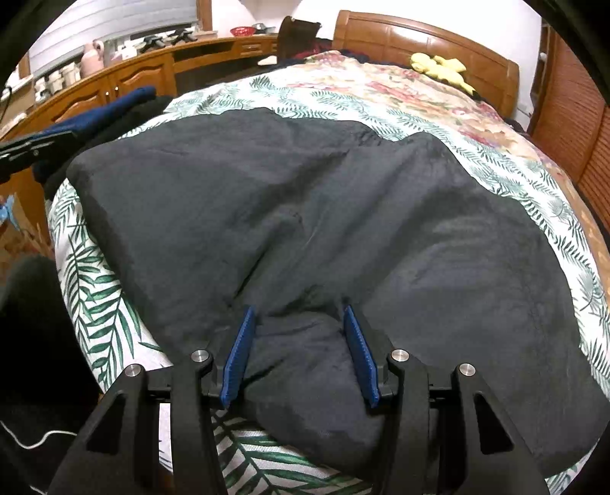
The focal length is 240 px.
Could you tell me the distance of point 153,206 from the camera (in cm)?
13.6

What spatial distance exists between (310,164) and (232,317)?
5.51 inches

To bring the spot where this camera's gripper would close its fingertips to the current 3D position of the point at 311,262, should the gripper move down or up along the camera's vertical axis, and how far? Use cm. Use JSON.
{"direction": "up", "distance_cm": 3.2}

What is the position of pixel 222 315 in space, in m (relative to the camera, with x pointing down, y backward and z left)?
(0.031, -0.113, 0.038)

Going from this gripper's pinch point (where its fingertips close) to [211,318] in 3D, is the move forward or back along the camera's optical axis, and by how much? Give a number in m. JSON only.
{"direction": "back", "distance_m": 0.020}

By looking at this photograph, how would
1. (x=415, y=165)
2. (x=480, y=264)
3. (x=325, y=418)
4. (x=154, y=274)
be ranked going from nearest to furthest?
(x=325, y=418) → (x=154, y=274) → (x=480, y=264) → (x=415, y=165)

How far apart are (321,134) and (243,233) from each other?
7.55 inches

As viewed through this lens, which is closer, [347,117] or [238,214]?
[238,214]

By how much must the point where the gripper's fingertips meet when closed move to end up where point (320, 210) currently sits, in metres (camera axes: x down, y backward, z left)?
(-0.066, -0.028, -0.014)

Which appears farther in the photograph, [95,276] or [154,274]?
[95,276]

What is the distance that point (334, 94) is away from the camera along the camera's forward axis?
52.2 centimetres

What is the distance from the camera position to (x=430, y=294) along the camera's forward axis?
0.122 m

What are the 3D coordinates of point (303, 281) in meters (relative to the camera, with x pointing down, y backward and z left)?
(0.015, -0.125, -0.003)

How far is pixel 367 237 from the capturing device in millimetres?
143

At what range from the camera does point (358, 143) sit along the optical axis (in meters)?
0.250

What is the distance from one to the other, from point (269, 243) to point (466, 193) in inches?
8.07

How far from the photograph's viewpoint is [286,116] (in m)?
0.395

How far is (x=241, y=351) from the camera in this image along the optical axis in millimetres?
85

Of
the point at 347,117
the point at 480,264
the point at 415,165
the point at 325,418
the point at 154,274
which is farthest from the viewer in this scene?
the point at 347,117

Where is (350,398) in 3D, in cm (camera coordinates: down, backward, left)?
(5.6, -7.7, -2.1)

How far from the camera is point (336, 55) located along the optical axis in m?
1.111

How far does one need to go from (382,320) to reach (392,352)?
39mm

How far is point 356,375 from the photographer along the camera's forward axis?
0.085m

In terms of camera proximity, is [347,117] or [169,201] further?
[347,117]

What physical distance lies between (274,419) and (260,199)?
0.127 meters

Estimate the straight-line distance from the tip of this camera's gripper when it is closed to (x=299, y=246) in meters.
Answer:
0.042

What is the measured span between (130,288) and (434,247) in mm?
201
